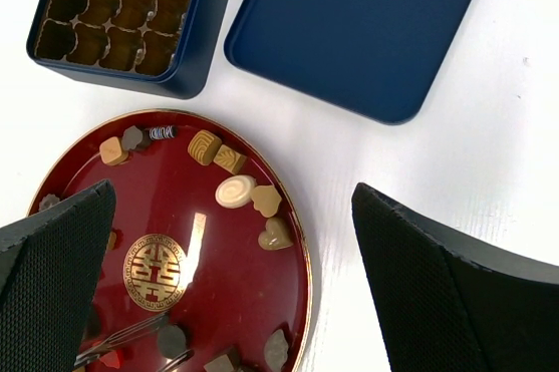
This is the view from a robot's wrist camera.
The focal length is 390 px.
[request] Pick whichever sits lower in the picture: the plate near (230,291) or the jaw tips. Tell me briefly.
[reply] The plate near (230,291) is lower in the picture.
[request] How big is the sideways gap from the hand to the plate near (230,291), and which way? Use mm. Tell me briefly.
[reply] Around 5 millimeters left.
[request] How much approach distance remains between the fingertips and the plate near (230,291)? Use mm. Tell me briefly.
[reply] 37 millimeters.
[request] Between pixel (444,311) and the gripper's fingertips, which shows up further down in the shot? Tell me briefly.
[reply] In the shot, pixel (444,311) appears further down.
